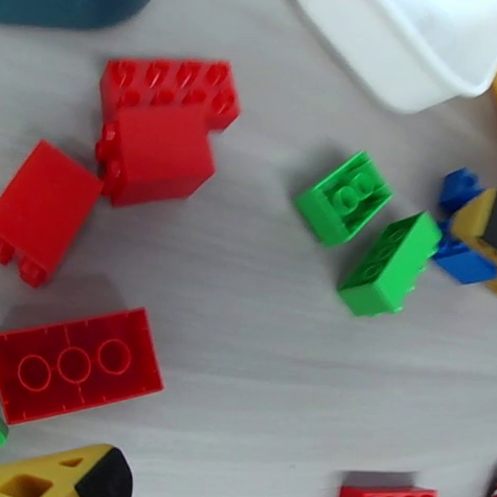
[request] What is the camera-frame offset (left/right, up/down, forward/back) of the white container located at (x=394, y=31) relative to the blue brick located at (x=461, y=186)?
a: right 64 mm, up 78 mm and back 81 mm
b: left 64 mm, down 78 mm and back 81 mm
c: left 64 mm, up 78 mm and back 81 mm
d: right 64 mm, down 78 mm and back 81 mm
[reply] c
[request] Relative to where the white container located at (x=394, y=31) is in the frame, is the green brick located at (x=347, y=197) up or down?
a: down
b: up
[reply] a
[request] Horizontally, is the gripper to the left or right of the green brick located at (x=347, y=197) in the frame?
a: left
b: right
[reply] a
